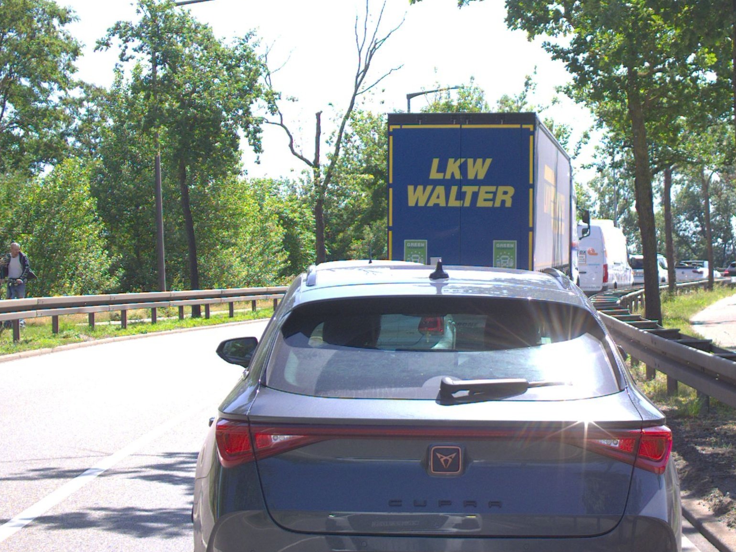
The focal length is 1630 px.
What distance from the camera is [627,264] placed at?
5106 centimetres

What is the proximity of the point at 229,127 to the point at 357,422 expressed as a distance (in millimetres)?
34322

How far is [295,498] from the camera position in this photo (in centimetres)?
495

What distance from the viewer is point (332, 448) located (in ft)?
16.2

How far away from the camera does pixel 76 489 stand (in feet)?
34.2

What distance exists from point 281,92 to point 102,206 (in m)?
10.1

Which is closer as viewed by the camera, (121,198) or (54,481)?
(54,481)

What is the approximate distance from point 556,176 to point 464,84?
31.7 meters

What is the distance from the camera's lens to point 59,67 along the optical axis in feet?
210

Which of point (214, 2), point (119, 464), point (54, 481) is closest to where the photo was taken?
point (54, 481)

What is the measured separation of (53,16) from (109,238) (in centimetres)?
1718

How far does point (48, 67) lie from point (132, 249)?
49.0 feet

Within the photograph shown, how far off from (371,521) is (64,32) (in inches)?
2440

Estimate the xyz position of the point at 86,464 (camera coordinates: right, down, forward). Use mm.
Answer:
(-1999, 1331, 11587)

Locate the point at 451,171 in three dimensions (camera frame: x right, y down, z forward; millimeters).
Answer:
(1450, -1794, 28161)

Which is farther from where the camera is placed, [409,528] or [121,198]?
[121,198]

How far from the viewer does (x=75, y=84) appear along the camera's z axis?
6327cm

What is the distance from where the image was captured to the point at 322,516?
16.0ft

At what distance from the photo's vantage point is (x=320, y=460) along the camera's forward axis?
500 cm

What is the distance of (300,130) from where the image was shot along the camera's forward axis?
49670 millimetres

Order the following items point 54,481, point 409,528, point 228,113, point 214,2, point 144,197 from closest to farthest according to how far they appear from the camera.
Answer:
point 409,528 → point 54,481 → point 228,113 → point 214,2 → point 144,197

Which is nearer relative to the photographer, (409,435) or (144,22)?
(409,435)

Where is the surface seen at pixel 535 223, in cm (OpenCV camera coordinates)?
(287, -89, 2795)
